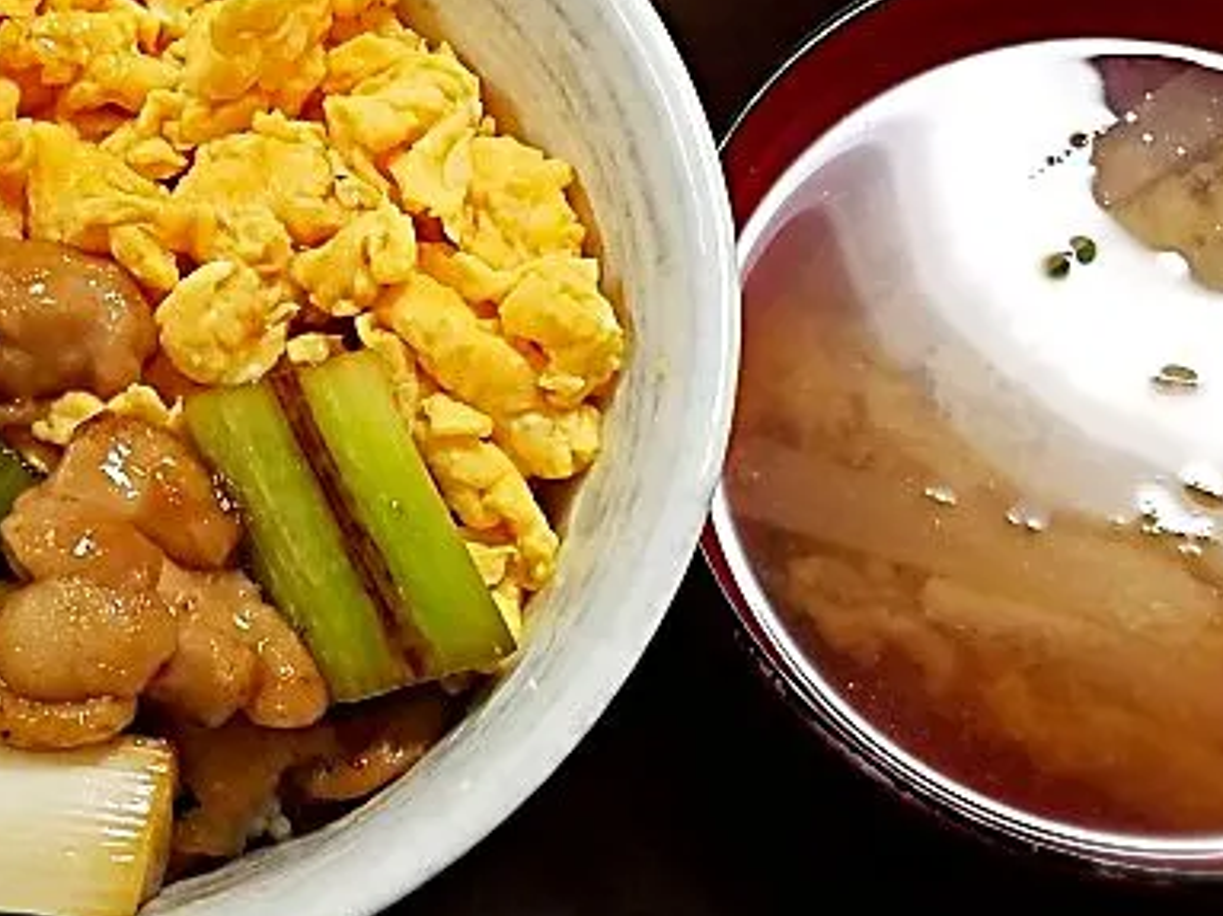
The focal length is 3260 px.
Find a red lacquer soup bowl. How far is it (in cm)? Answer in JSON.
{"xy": [1186, 410], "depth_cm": 43.0}
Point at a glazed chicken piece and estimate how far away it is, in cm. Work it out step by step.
Location: (145, 588)
Endpoints: (39, 486), (301, 726)
Span in pixels = √((301 - 39)² + (726 - 486)²) = 355 px
Actual span ≈ 3.8 cm
Depth = focal length × actual span / span in pixels = 3260 × 3.8 / 355 = 34.9 cm
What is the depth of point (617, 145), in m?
0.372
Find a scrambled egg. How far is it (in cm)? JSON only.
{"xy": [253, 177], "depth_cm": 38.2}
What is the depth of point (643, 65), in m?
0.365
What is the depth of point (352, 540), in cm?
36.1
